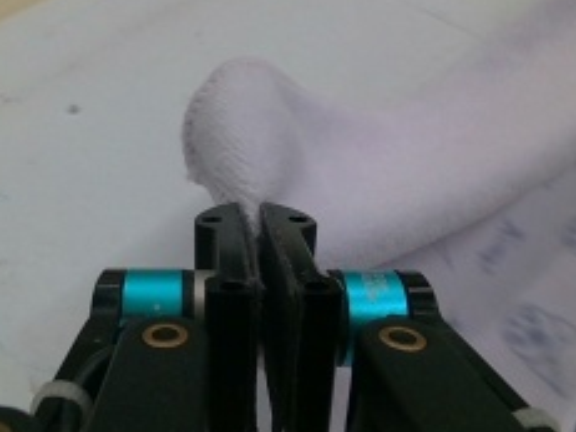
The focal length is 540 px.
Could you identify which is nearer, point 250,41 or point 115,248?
point 115,248

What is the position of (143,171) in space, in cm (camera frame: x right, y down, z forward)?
(-6.3, -2.0, 23.0)

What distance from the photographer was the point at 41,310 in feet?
0.606

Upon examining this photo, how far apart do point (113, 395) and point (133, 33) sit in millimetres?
269

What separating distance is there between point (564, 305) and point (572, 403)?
0.118 feet

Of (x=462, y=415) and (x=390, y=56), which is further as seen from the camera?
(x=390, y=56)

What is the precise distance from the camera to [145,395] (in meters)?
0.058

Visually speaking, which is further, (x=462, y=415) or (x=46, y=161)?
(x=46, y=161)

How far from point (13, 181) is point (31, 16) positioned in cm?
12.7

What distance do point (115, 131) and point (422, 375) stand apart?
0.683 ft

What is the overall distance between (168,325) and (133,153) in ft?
0.583

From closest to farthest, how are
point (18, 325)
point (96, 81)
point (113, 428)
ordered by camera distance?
point (113, 428) → point (18, 325) → point (96, 81)

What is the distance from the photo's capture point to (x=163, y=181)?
0.228 m

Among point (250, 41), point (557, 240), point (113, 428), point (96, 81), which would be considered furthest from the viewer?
point (250, 41)

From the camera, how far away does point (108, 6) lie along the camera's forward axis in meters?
0.304

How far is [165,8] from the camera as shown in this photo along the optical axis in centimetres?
30.6

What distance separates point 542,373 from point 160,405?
170 millimetres

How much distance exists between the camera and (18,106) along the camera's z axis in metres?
0.247

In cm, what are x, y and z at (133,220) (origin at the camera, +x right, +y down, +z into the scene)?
(-6.3, 0.2, 21.3)

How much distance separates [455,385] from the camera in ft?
0.217

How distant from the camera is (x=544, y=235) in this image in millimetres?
228

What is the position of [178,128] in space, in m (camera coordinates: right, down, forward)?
(-0.051, -0.040, 0.247)

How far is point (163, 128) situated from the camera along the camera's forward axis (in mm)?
246
